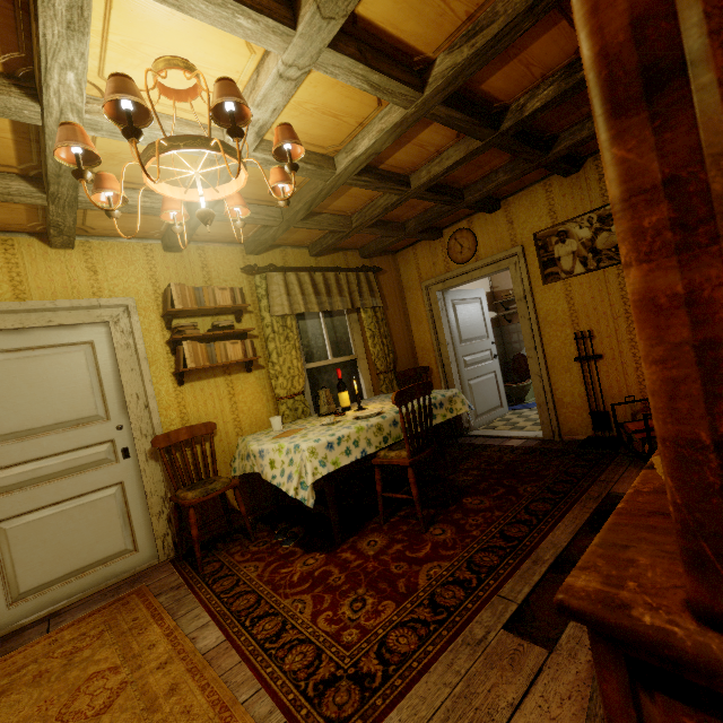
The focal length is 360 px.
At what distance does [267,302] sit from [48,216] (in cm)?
187

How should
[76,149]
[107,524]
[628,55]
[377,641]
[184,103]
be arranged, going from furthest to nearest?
[107,524] > [184,103] > [377,641] > [76,149] > [628,55]

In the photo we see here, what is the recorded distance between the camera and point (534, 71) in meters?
2.23

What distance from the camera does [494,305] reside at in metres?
7.32

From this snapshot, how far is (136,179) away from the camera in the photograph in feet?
8.16

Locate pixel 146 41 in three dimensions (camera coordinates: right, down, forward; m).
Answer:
(-0.92, -1.37, 1.55)

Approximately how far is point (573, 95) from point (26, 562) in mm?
5044

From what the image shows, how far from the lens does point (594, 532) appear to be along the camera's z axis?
2373 mm

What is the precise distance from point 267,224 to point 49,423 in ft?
8.00

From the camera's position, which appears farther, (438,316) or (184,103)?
(438,316)

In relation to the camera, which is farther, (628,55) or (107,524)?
(107,524)

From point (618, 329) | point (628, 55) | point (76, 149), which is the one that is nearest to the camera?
point (628, 55)

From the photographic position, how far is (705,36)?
1.33 ft

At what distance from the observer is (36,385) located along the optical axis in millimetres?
2846

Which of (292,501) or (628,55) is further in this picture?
(292,501)

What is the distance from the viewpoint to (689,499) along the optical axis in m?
0.48

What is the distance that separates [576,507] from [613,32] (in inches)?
117

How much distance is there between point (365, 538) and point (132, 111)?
2906mm

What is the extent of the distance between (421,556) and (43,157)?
10.7 ft

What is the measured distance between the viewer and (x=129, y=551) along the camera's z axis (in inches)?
122

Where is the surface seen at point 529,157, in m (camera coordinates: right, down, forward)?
(1.45, -1.76, 3.13)

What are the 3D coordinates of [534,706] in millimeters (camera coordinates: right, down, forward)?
(650, 1294, 1355)

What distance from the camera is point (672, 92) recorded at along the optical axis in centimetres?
43
